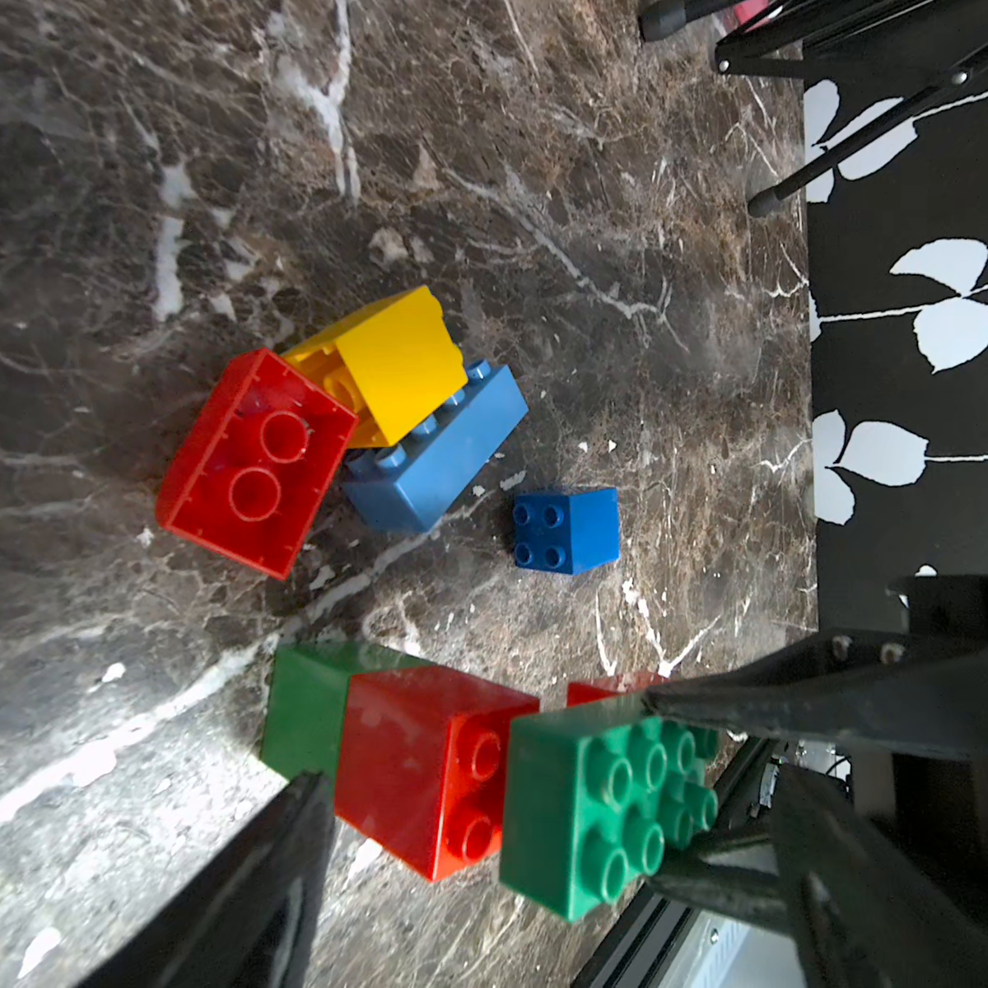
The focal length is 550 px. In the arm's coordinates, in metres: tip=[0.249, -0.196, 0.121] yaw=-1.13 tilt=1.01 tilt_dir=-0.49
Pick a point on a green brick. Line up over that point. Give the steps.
Green brick: pixel (303, 709)
Spot straight below the gripper: (368, 724)
Offset right in the picture ≈ 0.003 m
Offset up in the picture ≈ -0.005 m (measured in the arm's xy plane; from this camera angle, the point appears above the landing spot)
Picture right, in the arm's axes = (cos(yaw), sin(yaw)) = (cos(-1.13), sin(-1.13)) = (0.427, -0.904)
Picture up, in the arm's axes = (-sin(yaw), cos(yaw)) = (0.904, 0.427)
Move = offset right · picture right + offset up · picture up = 0.003 · (0.427, -0.904) + (-0.005) · (0.904, 0.427) = (-0.003, -0.005) m
New position = tip + move = (0.249, -0.196) + (-0.003, -0.005) = (0.246, -0.201) m
Distance to move = √((-0.003)² + (-0.005)²) = 0.006 m
Lined up to begin with (within 0.02 m)? 0.006 < 0.02, so yes
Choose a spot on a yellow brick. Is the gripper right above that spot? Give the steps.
Yellow brick: pixel (398, 361)
Spot straight below the gripper: (368, 724)
Offset right in the picture ≈ 0.022 m
Offset up in the picture ≈ 0.087 m
Picture right, in the arm's axes = (cos(yaw), sin(yaw)) = (cos(-1.13), sin(-1.13)) = (0.427, -0.904)
Picture up, in the arm's axes = (-sin(yaw), cos(yaw)) = (0.904, 0.427)
Move = offset right · picture right + offset up · picture up = 0.022 · (0.427, -0.904) + 0.087 · (0.904, 0.427) = (0.088, 0.017) m
New position = tip + move = (0.249, -0.196) + (0.088, 0.017) = (0.337, -0.179) m
Distance to move = √(0.088² + 0.017²) = 0.090 m
Lined up (within 0.02 m)? 0.090 ≥ 0.02, so no
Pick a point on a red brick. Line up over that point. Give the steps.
Red brick: pixel (255, 460)
Spot straight below the gripper: (368, 724)
Offset right in the picture ≈ -0.012 m
Offset up in the picture ≈ 0.057 m
Picture right, in the arm's axes = (cos(yaw), sin(yaw)) = (cos(-1.13), sin(-1.13)) = (0.427, -0.904)
Picture up, in the arm's axes = (-sin(yaw), cos(yaw)) = (0.904, 0.427)
Move = offset right · picture right + offset up · picture up = -0.012 · (0.427, -0.904) + 0.057 · (0.904, 0.427) = (0.046, 0.035) m
New position = tip + move = (0.249, -0.196) + (0.046, 0.035) = (0.295, -0.161) m
Distance to move = √(0.046² + 0.035²) = 0.058 m
Lined up to begin with (within 0.02 m)? 0.058 ≥ 0.02, so no
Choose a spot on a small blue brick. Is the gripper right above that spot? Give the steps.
Small blue brick: pixel (568, 527)
Spot straight below the gripper: (368, 724)
Offset right in the picture ≈ 0.111 m
Offset up in the picture ≈ 0.041 m
Picture right, in the arm's axes = (cos(yaw), sin(yaw)) = (cos(-1.13), sin(-1.13)) = (0.427, -0.904)
Picture up, in the arm's axes = (-sin(yaw), cos(yaw)) = (0.904, 0.427)
Move = offset right · picture right + offset up · picture up = 0.111 · (0.427, -0.904) + 0.041 · (0.904, 0.427) = (0.084, -0.083) m
New position = tip + move = (0.249, -0.196) + (0.084, -0.083) = (0.333, -0.279) m
Distance to move = √(0.084² + (-0.083)²) = 0.118 m
Lined up (within 0.02 m)? 0.118 ≥ 0.02, so no
